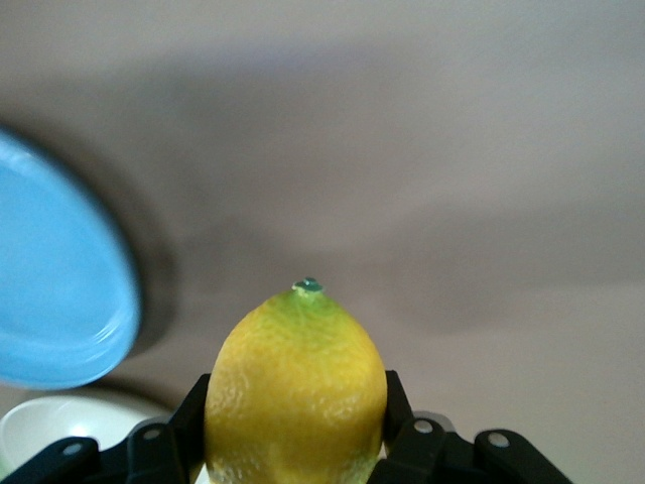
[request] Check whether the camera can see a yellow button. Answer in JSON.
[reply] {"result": false}
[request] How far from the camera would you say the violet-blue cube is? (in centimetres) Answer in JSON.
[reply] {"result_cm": null}
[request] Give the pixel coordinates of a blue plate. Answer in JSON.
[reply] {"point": [55, 293]}
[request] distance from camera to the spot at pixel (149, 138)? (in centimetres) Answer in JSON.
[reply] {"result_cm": 20.9}
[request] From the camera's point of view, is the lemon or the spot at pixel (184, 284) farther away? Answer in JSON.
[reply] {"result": "spot at pixel (184, 284)"}
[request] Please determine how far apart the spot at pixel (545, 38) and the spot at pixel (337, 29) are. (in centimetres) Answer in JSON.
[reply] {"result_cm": 8.9}
